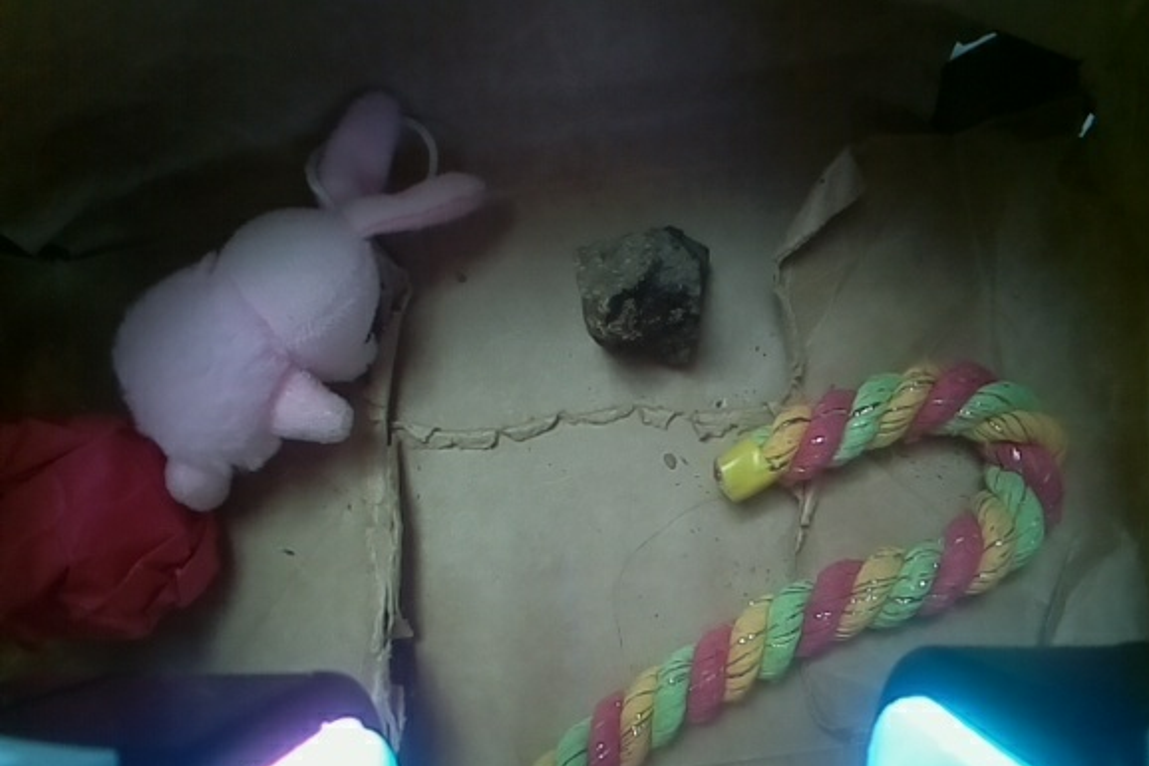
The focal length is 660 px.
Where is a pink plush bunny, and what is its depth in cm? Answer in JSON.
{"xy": [227, 353], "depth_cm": 13.8}
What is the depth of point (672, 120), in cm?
17.1
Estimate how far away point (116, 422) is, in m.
0.145
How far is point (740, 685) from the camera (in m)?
0.160
